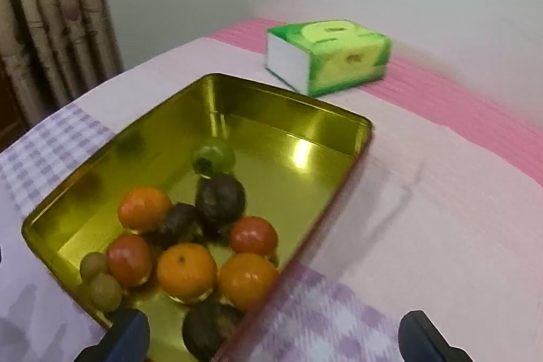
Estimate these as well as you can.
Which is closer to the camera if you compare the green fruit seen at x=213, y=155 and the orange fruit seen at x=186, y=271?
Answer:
The orange fruit
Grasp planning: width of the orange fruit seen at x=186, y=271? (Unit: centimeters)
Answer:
Approximately 3.8 cm
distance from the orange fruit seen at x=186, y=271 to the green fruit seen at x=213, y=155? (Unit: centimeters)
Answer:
Approximately 10.2 cm
